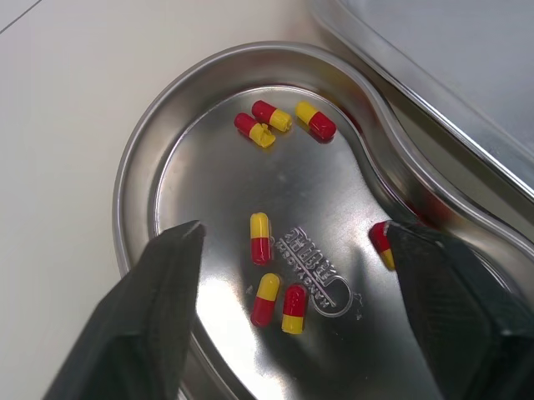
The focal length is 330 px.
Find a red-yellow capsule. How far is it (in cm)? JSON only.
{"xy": [260, 246], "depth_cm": 13.2}
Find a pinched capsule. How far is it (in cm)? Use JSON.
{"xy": [247, 125], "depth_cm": 14.4}
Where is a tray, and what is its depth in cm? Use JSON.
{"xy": [188, 168], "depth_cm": 14.9}
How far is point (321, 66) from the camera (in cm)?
12.8
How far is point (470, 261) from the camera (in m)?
0.068
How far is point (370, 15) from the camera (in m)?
0.153
